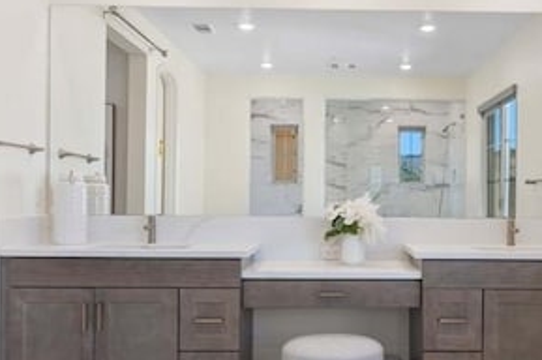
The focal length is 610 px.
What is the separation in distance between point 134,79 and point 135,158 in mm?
445

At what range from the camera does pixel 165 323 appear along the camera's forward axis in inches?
116

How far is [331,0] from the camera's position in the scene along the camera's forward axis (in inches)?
132

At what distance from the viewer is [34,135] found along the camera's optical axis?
3372mm

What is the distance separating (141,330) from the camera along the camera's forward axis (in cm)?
295

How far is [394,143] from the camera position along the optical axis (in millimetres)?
3435

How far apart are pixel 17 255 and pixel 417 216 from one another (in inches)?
80.4

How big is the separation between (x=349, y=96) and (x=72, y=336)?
190 centimetres

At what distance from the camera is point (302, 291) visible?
2918mm

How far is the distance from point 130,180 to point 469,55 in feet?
6.68

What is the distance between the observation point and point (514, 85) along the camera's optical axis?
3.33 metres

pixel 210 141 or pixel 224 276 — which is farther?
pixel 210 141

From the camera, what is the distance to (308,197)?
3.47m

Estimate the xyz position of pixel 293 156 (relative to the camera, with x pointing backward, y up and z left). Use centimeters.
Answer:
(-349, 13, -14)

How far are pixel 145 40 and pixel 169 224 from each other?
1032 mm

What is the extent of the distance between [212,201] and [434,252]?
51.6 inches

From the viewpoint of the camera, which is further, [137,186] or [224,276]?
[137,186]

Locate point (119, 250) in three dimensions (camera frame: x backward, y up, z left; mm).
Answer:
(-2974, -335, 696)

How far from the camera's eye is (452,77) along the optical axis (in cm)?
341

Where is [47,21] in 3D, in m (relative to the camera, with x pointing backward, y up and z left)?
(-3.51, 0.84, 1.17)

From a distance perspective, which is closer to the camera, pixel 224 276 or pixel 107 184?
pixel 224 276
